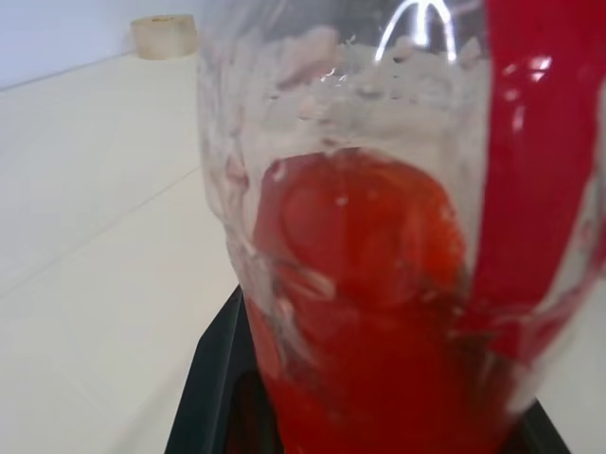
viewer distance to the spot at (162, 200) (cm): 26.1
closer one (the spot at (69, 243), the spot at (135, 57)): spot at (69, 243)
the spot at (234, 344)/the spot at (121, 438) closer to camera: spot at (234, 344)
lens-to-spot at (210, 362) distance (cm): 6.7
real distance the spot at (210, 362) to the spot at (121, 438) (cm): 10.1
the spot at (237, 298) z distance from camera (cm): 7.2
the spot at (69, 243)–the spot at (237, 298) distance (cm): 20.6
